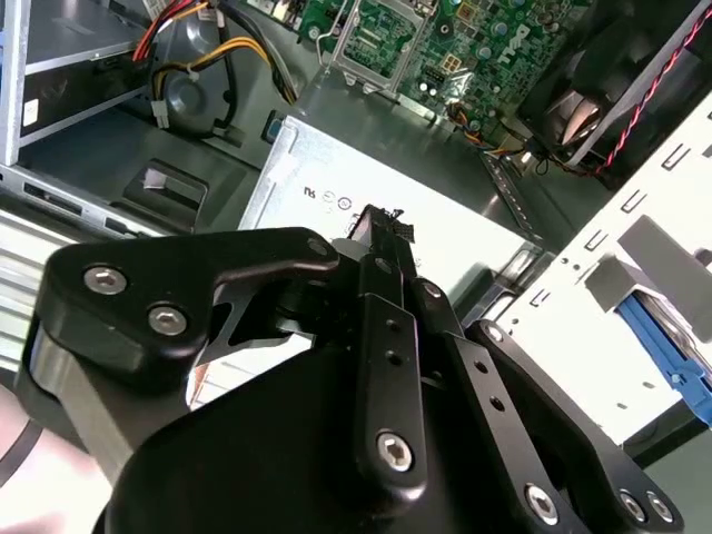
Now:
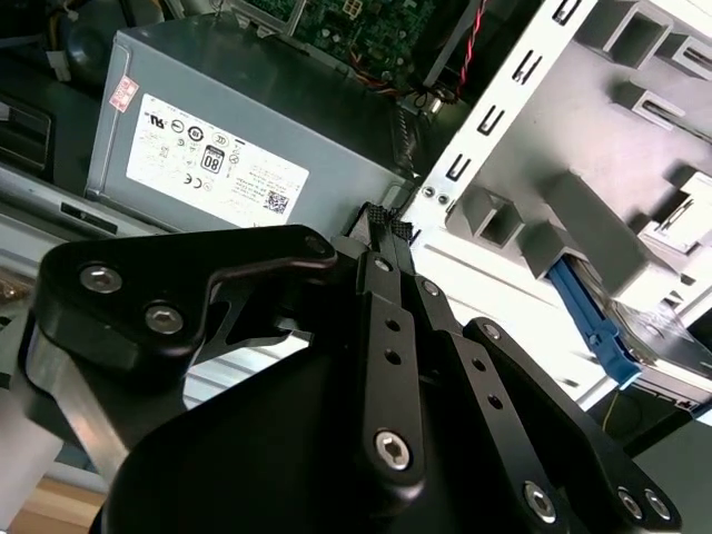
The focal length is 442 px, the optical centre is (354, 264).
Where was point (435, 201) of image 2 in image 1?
[569, 269]
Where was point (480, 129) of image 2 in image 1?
[622, 208]
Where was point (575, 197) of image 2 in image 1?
[648, 238]
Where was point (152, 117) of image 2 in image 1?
[306, 188]
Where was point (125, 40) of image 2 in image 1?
[292, 123]
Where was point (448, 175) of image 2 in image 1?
[586, 246]
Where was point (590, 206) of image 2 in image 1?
[667, 249]
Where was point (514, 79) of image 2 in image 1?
[663, 167]
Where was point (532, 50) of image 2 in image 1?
[682, 143]
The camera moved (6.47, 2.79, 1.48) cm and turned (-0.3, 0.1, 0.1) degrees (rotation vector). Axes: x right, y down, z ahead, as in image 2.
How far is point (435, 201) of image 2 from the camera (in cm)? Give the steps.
Match in image 1: (569, 269)
Lens distortion: small
Corrected for the turn = (569, 269) rotated by (0.3, -0.1, -0.1) degrees = (568, 266)
Parallax in x = 568 - 435 = 133 px
Pixels from centre = 568 - 354 = 214 px
Depth = (focal length * move right - pixels from centre * move ahead) / parallax = (442 * 6.47 - 214 * 1.48) / 133 = (2859.74 - 316.72) / 133 = 2543.02 / 133 = 19.1 cm
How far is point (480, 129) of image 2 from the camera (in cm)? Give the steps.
Match in image 1: (622, 208)
Lens distortion: small
Corrected for the turn = (622, 208) rotated by (0.3, -0.1, -0.1) degrees = (621, 205)
Parallax in x = 621 - 480 = 141 px
Pixels from centre = 621 - 354 = 267 px
Depth = (focal length * move right - pixels from centre * move ahead) / parallax = (442 * 6.47 - 267 * 1.48) / 141 = (2859.74 - 395.16) / 141 = 2464.58 / 141 = 17.5 cm
